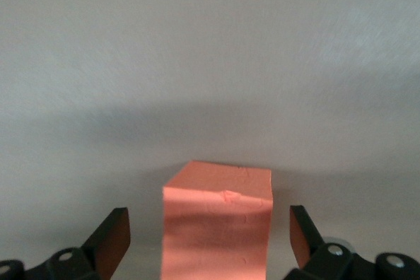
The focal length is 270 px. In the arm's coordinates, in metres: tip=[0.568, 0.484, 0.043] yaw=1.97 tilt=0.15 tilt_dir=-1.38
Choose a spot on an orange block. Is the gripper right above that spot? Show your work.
Orange block: at (218, 224)
Spot straight below the gripper: (210, 211)
Error right in the picture ≈ 0.007 m
Error up in the picture ≈ -0.001 m
Picture right, in the arm's axes = (cos(yaw), sin(yaw)) = (cos(1.97), sin(1.97)) = (-0.389, 0.921)
Picture up, in the arm's axes = (-sin(yaw), cos(yaw)) = (-0.921, -0.389)
Move = error right × picture right + error up × picture up = 0.007 × (-0.389, 0.921) + (-0.001) × (-0.921, -0.389) = (-0.002, 0.007) m
Target = tip + move = (0.568, 0.484) + (-0.002, 0.007) = (0.566, 0.491) m
Length of the move = √((-0.002)² + 0.007²) = 0.007 m
Lined up (within 0.02 m)? 0.007 < 0.02, so yes
